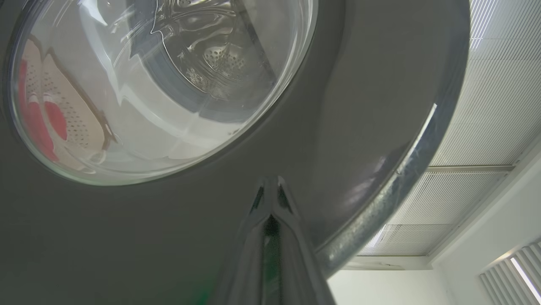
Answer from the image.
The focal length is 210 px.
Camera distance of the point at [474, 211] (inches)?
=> The point at [474, 211] lies at roughly 76.3 in from the camera.
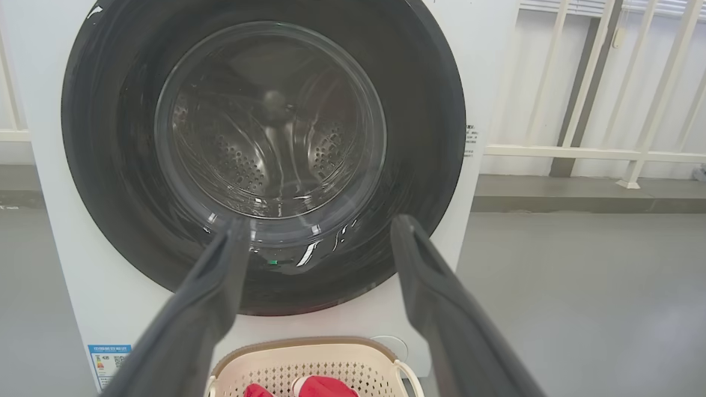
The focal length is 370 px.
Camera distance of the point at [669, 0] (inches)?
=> The point at [669, 0] lies at roughly 53.5 in from the camera.
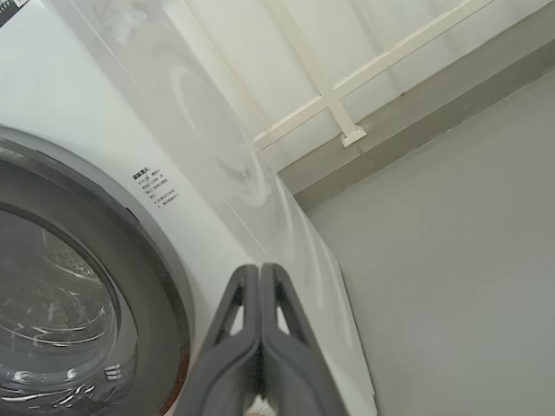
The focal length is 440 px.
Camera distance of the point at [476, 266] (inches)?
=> The point at [476, 266] lies at roughly 29.7 in from the camera.
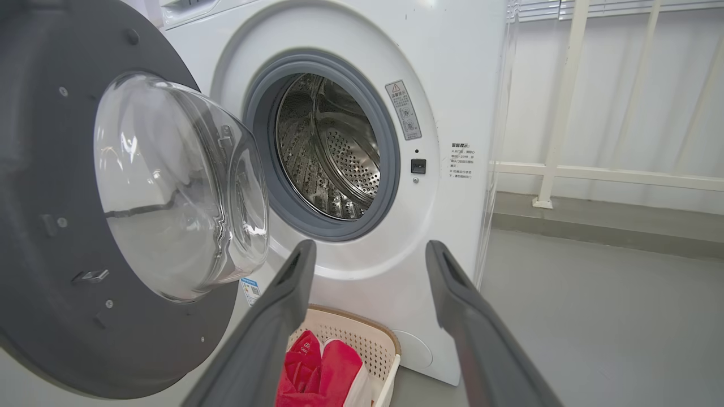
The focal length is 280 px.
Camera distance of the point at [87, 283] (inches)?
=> The point at [87, 283] lies at roughly 8.1 in from the camera.
